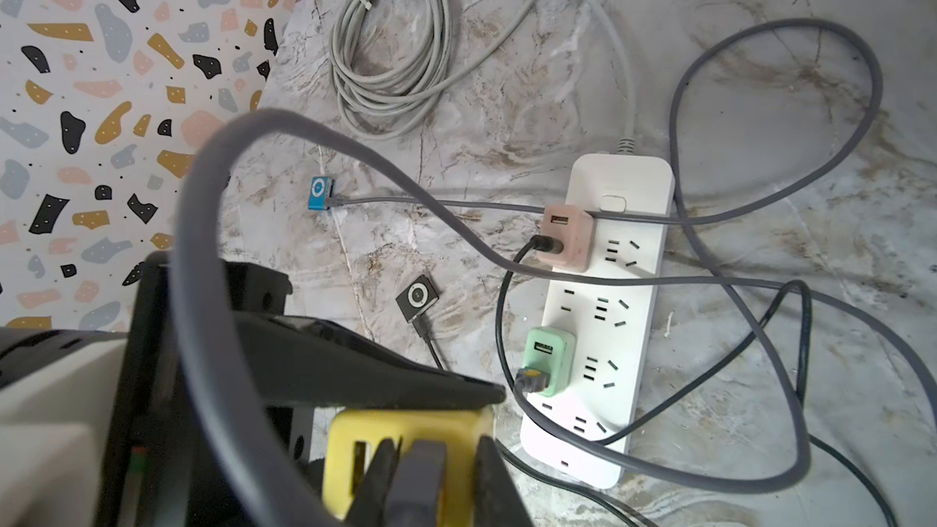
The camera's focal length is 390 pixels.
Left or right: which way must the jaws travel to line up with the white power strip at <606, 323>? right
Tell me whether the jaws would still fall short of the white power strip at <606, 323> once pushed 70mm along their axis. yes
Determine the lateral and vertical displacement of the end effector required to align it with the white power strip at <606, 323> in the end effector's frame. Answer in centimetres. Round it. 12 right; 10 down
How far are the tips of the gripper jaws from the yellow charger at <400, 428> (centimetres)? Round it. 1
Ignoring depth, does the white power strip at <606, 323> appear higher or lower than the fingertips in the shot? higher
